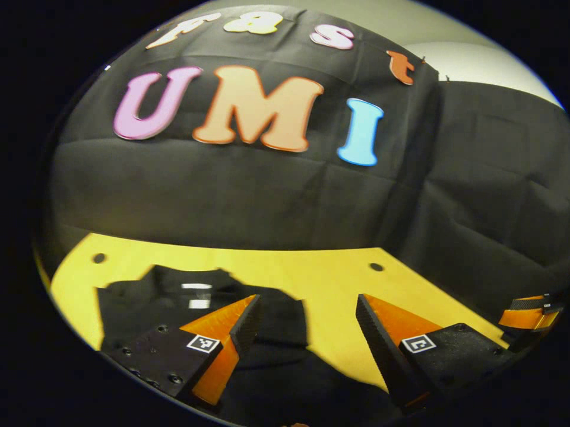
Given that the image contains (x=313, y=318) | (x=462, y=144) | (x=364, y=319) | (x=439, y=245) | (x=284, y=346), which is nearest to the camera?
(x=364, y=319)

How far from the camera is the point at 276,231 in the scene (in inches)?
23.72

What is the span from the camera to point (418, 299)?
0.42 metres

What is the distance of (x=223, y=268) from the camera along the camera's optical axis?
17.70 inches

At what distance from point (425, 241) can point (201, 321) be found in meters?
0.82

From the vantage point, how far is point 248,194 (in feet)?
1.74

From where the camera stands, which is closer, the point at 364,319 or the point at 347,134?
the point at 364,319

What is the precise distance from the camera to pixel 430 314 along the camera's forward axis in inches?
13.88

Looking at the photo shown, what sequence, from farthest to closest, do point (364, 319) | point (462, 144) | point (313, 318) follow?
1. point (462, 144)
2. point (313, 318)
3. point (364, 319)

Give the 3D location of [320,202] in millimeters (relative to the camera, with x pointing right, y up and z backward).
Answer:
(116, 41, -603)

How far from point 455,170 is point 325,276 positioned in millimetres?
685

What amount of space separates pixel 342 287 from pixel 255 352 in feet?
1.04

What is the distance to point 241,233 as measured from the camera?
572 millimetres

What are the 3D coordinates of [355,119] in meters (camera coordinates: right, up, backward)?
(0.218, 0.353, -0.512)

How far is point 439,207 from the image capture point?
1.862 ft

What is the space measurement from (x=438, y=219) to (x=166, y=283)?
93.1cm

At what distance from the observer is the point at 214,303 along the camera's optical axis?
12.43 inches

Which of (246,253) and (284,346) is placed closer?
(284,346)

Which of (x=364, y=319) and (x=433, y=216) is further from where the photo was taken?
(x=433, y=216)

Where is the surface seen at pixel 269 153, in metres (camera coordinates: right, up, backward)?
(-0.048, 0.188, -0.502)

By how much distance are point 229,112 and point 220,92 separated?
3.31 inches

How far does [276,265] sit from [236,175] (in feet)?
1.00

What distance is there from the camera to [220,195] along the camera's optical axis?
51.3cm
